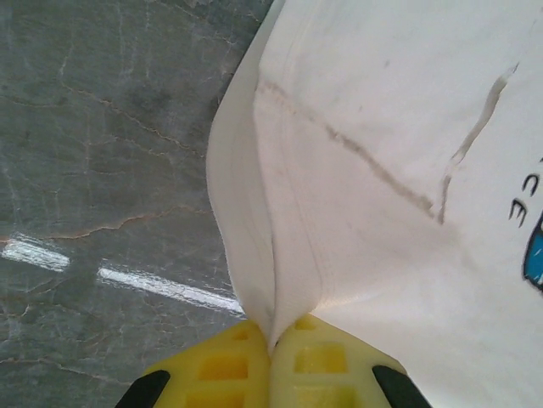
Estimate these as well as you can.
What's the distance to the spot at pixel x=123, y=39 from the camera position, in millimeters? 166 millimeters
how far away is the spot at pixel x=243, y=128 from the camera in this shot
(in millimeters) 197 millimeters
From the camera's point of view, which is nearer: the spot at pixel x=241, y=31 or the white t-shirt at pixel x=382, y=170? The spot at pixel x=241, y=31
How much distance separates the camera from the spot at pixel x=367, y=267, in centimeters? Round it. 25 centimeters
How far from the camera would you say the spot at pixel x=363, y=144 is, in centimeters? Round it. 23 centimeters
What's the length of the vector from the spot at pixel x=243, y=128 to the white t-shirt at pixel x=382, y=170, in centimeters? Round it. 11 centimeters
